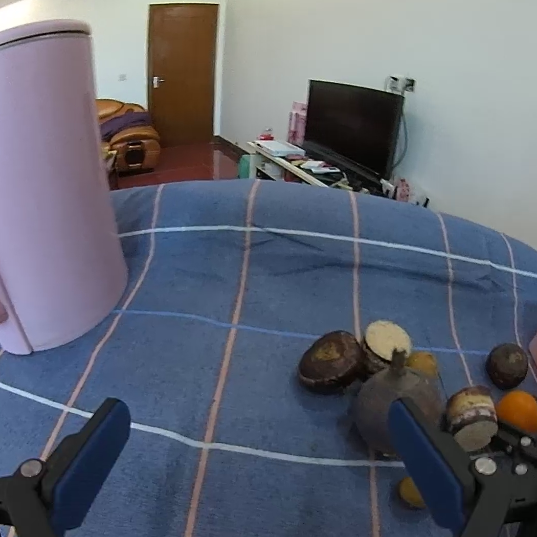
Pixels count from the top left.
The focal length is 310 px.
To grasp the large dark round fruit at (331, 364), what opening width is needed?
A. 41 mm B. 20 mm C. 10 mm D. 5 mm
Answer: A. 41 mm
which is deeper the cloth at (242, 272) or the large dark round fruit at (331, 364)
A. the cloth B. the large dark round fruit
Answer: A. the cloth
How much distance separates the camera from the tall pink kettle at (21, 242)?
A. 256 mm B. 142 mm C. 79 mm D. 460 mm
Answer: B. 142 mm
